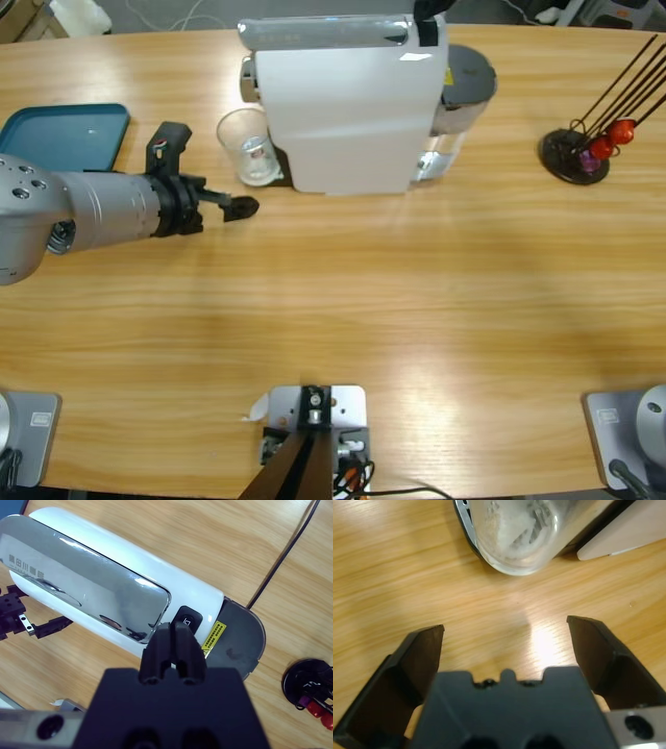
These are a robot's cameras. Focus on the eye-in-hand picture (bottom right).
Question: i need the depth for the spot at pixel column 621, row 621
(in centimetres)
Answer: Its depth is about 16.8 centimetres.

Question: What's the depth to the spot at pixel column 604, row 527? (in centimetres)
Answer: About 11.5 centimetres from the camera.

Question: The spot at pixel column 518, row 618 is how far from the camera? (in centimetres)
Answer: The camera is 15.4 centimetres from the spot at pixel column 518, row 618.

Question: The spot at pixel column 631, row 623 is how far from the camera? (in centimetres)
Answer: The depth is 17.0 centimetres.

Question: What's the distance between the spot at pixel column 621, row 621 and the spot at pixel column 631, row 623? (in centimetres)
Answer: It comes to 1.2 centimetres.

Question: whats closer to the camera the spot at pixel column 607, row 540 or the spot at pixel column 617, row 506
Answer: the spot at pixel column 617, row 506

